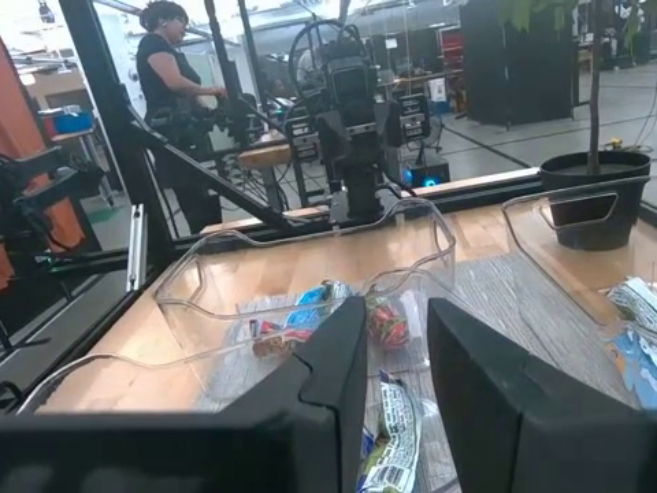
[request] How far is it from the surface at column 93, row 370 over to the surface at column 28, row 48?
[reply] 4.05 meters
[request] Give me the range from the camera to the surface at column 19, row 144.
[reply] 3.17 meters
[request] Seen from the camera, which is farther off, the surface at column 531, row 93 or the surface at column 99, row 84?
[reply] the surface at column 531, row 93
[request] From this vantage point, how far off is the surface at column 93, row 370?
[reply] 0.50 meters
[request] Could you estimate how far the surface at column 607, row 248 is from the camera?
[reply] 0.51 meters
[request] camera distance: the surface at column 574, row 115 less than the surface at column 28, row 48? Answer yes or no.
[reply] no
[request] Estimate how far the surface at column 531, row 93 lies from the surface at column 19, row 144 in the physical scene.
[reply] 4.68 meters
